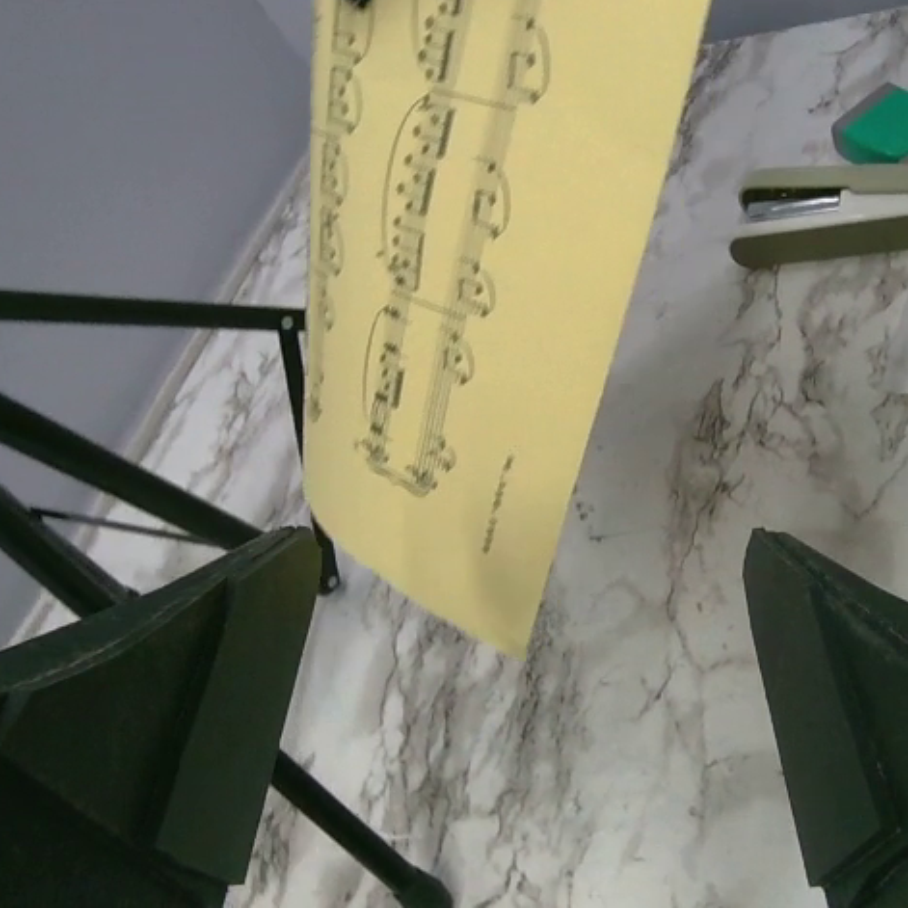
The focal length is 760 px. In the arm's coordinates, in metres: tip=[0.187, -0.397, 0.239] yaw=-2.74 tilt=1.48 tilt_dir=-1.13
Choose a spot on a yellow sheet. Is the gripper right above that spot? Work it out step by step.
Yellow sheet: at (494, 118)
Spot straight below the gripper: (771, 767)
Offset right in the picture ~ 0.010 m, after correcting for the viewing angle (in raw pixels, the point is left of the landing spot)
Offset up in the picture ~ 0.083 m
Picture right, in the arm's axes = (cos(yaw), sin(yaw)) = (cos(-2.74), sin(-2.74)) = (-0.920, -0.391)
Picture up, in the arm's axes = (-sin(yaw), cos(yaw)) = (0.391, -0.920)
Move = offset right * picture right + offset up * picture up = 0.010 * (-0.920, -0.391) + 0.083 * (0.391, -0.920) = (0.023, -0.080) m
Goal = tip + move = (0.187, -0.397) + (0.023, -0.080) = (0.210, -0.477) m
Length of the move = sqrt(0.023**2 + (-0.080)**2) = 0.083 m
Lined up (within 0.02 m)? 0.083 >= 0.02, so no
